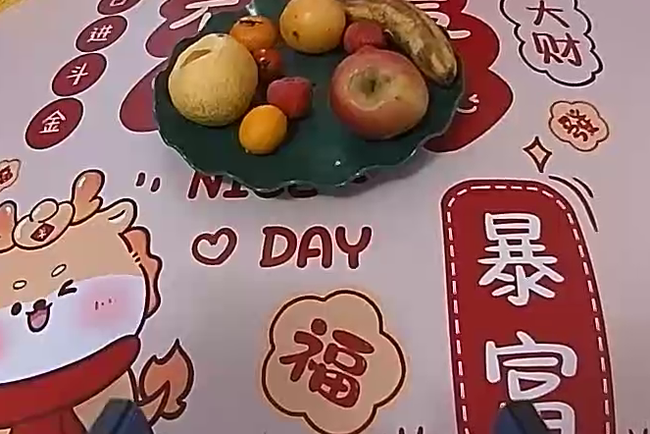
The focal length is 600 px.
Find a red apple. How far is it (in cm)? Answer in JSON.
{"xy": [377, 90], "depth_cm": 38.9}
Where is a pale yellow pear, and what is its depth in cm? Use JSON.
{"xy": [212, 80], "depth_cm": 40.9}
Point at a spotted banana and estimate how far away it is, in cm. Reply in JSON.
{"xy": [415, 30], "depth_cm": 43.9}
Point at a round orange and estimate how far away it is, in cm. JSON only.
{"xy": [312, 23], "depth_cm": 45.9}
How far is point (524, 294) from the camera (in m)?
0.351
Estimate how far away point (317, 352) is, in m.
0.343
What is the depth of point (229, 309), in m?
0.364
